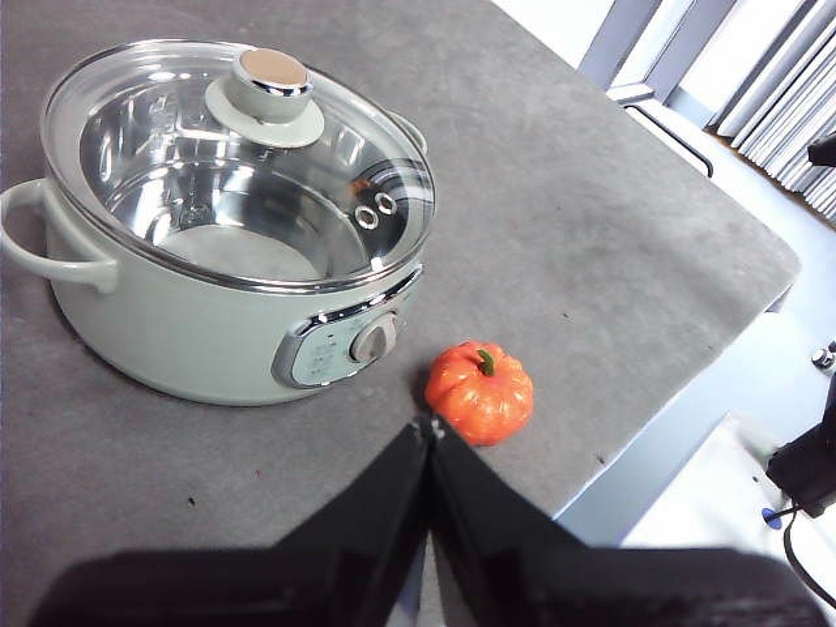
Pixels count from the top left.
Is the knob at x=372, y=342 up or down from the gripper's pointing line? down
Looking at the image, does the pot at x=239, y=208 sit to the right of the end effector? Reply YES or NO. NO
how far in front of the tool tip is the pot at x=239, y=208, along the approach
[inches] 15.1 in
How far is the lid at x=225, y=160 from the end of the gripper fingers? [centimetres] 39.3 cm
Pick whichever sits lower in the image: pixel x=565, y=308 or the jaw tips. the jaw tips
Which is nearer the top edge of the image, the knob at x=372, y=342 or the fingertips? the knob at x=372, y=342
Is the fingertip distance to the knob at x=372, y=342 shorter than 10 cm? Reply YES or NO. NO
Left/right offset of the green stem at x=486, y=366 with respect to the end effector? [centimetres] right: 4.4 cm
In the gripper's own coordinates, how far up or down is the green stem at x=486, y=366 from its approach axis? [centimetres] down: 12.1 cm
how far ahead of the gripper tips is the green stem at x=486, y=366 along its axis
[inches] 11.3 in
